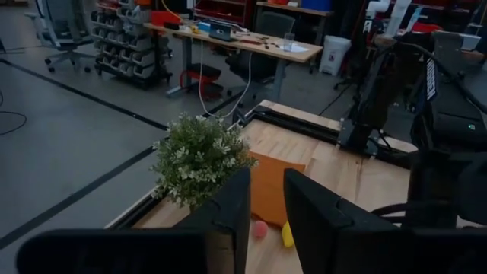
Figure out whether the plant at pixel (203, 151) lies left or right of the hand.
Left.

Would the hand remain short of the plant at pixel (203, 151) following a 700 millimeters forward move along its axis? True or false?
False.

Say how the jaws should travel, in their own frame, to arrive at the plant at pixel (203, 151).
81 millimeters left, then 104 millimeters down, then 284 millimeters forward.

